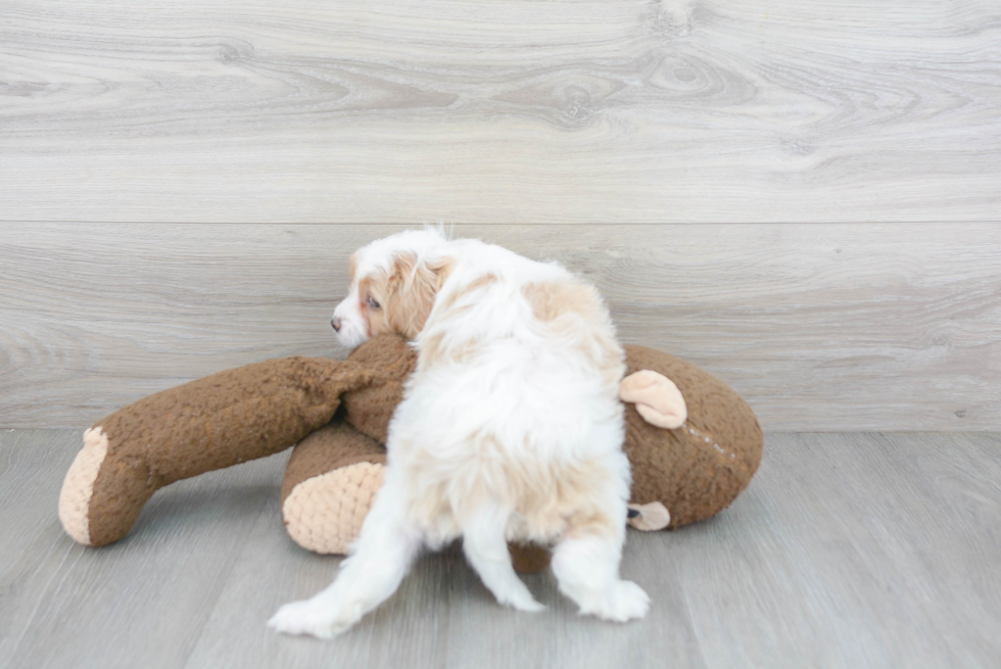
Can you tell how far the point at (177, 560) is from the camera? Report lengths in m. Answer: about 0.774 meters
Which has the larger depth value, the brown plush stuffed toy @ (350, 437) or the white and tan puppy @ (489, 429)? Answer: the brown plush stuffed toy
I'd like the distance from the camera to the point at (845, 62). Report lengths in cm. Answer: about 91.1 centimeters
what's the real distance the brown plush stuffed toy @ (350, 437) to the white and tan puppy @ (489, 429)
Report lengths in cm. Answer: about 18.4 centimeters
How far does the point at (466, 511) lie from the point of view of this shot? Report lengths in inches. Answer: about 26.5 inches
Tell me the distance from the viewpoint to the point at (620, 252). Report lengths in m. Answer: about 0.947 meters
